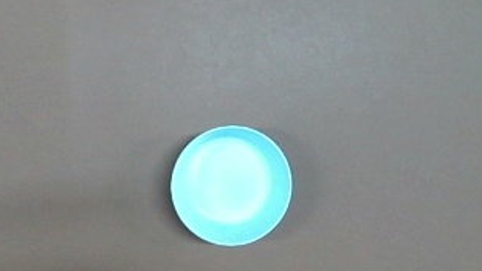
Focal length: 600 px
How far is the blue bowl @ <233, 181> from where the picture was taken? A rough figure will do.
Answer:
Somewhere near 64 cm.
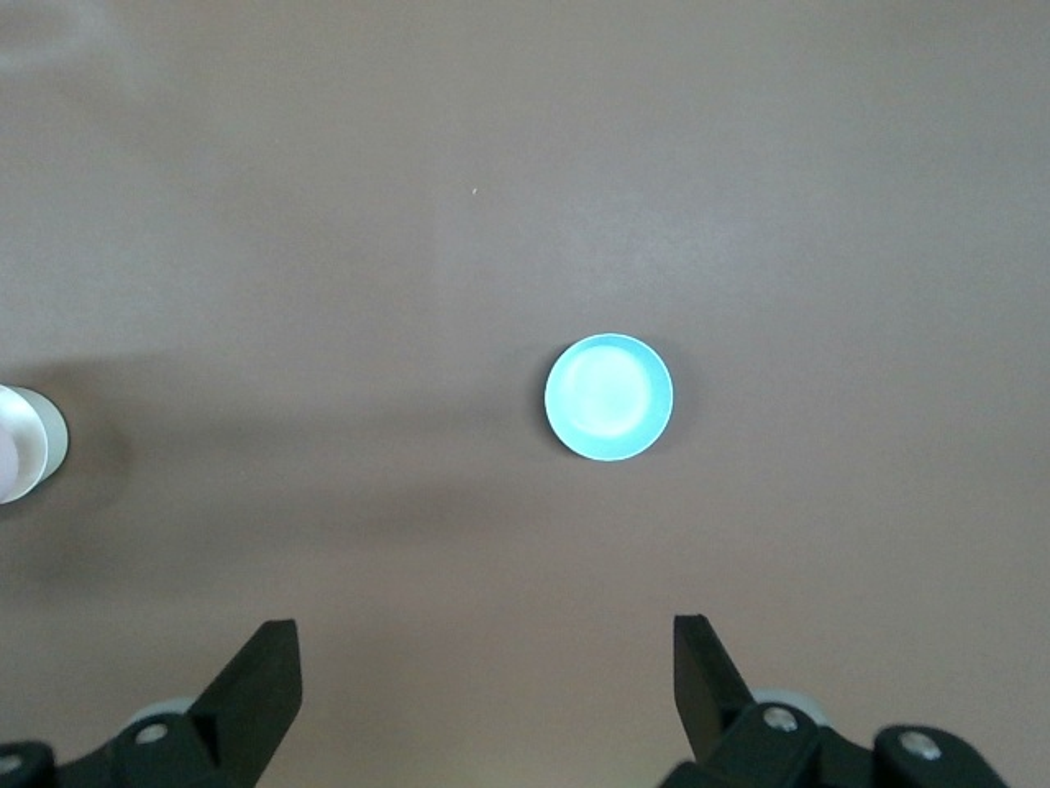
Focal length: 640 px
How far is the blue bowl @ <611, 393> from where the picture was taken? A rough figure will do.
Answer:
Somewhere near 64 cm.
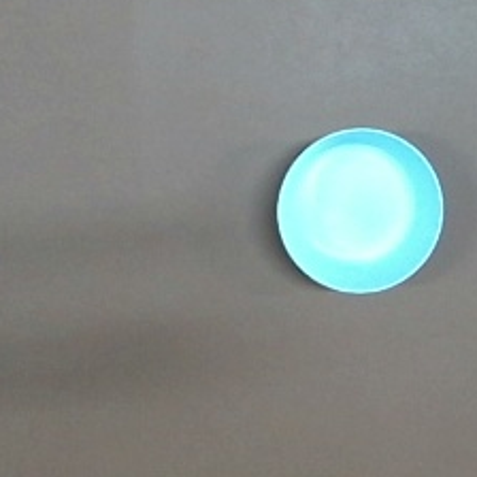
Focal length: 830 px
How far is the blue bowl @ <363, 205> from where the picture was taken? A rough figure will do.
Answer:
Somewhere near 64 cm.
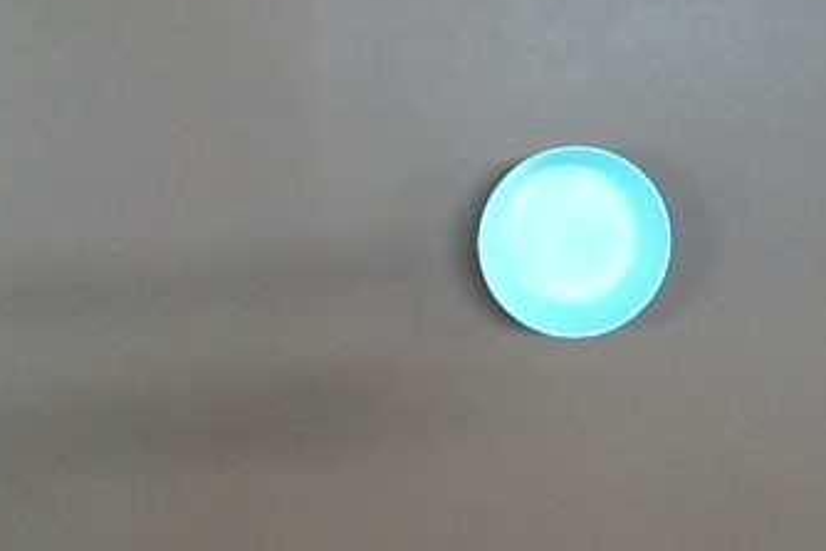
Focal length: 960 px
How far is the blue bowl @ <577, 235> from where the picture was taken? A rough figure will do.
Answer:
Somewhere near 64 cm.
